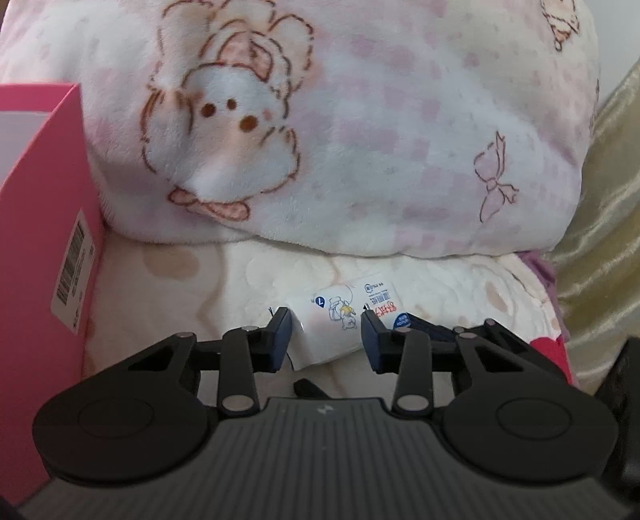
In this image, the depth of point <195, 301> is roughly 15.5 cm.
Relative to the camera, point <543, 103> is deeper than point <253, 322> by 3.7 cm.
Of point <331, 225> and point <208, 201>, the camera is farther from point <331, 225>.
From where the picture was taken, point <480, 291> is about 26.0 cm away.
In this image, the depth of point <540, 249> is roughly 30.0 cm.
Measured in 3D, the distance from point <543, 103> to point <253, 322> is 30.7 cm.
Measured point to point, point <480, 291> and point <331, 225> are 17.1 cm apart.
